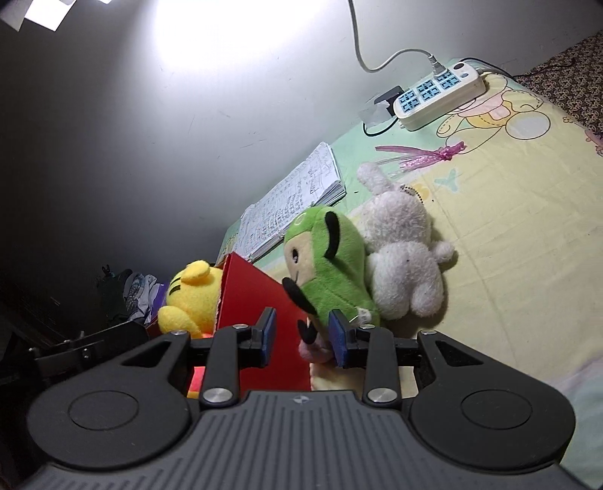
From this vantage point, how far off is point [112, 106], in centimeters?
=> 53.4
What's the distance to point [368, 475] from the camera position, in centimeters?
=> 3.4
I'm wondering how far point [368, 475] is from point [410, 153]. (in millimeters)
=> 432
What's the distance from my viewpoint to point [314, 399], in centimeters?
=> 5.6
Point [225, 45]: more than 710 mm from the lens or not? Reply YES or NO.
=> NO
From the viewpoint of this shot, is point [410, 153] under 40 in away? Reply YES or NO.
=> YES
